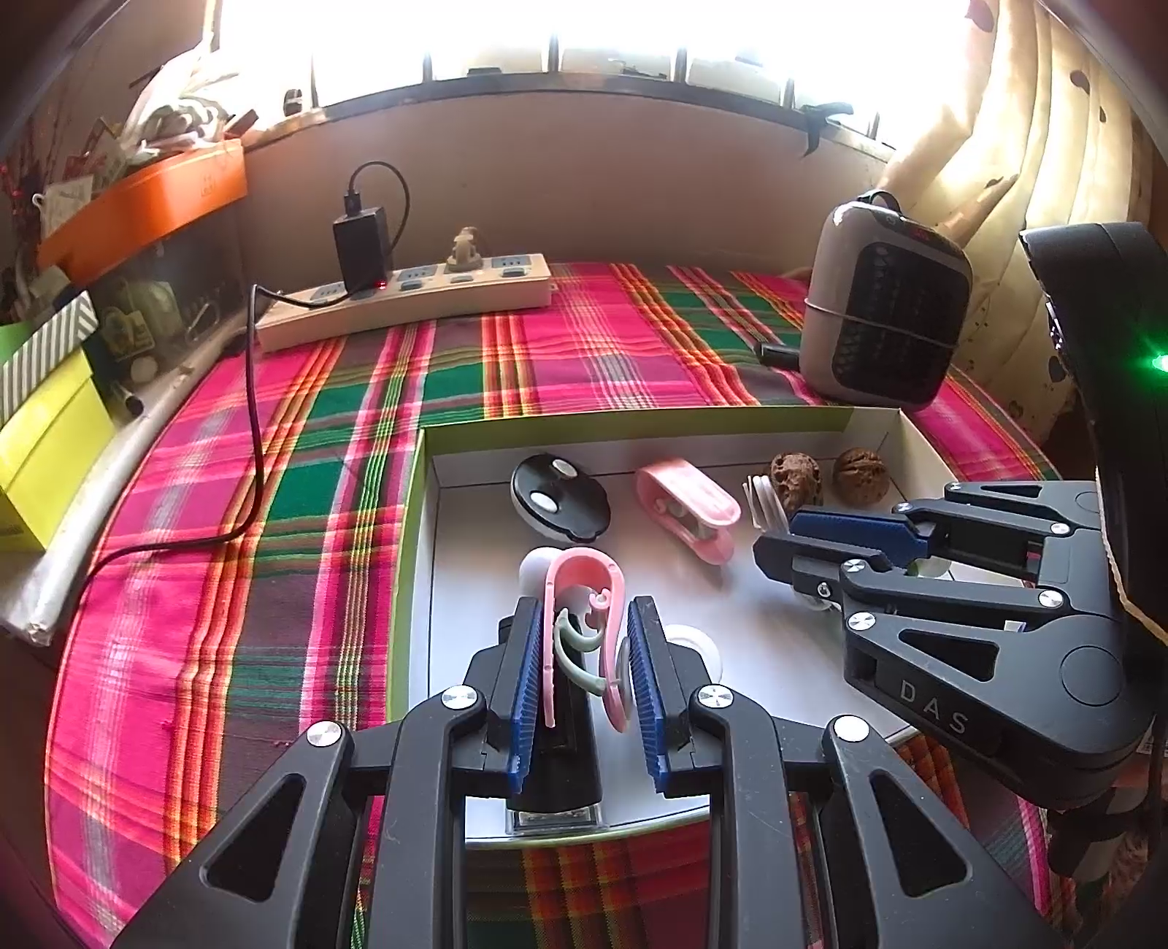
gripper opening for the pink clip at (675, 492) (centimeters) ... 2.6
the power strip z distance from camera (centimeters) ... 31.1
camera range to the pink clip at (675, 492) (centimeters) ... 16.2
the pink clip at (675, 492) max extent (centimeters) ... 4.5
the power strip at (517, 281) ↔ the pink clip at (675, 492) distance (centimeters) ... 23.6
